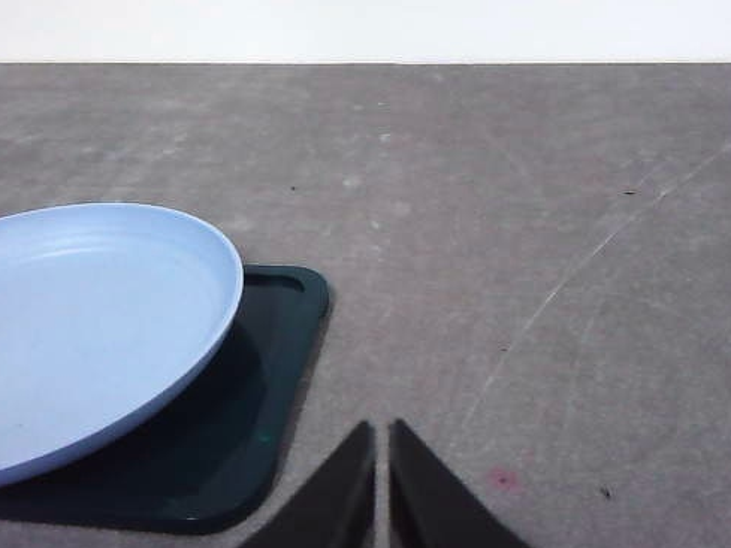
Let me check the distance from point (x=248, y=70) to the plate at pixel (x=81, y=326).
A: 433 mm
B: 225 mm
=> A: 433 mm
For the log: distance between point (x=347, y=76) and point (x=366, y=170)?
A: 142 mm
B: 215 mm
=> B: 215 mm
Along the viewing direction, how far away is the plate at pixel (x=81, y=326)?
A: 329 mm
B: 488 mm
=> A: 329 mm
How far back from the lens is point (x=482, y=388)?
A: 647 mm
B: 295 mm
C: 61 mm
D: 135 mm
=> B: 295 mm
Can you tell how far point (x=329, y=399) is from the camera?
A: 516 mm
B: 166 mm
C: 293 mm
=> C: 293 mm
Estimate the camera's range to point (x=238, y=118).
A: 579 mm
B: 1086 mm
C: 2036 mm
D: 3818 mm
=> A: 579 mm
